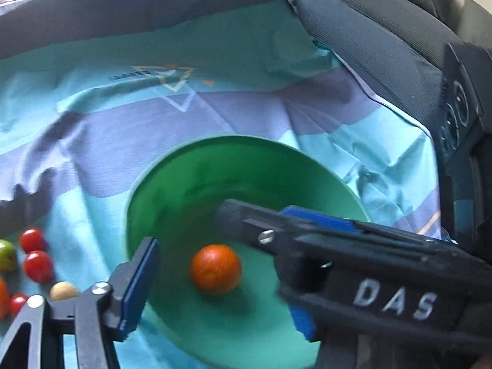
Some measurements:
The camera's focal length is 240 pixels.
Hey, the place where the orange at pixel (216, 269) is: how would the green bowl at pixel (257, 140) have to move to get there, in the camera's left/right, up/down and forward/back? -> Left 3.8 cm, down 10.3 cm, back 5.3 cm.
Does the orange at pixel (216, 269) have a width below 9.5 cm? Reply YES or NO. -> YES.
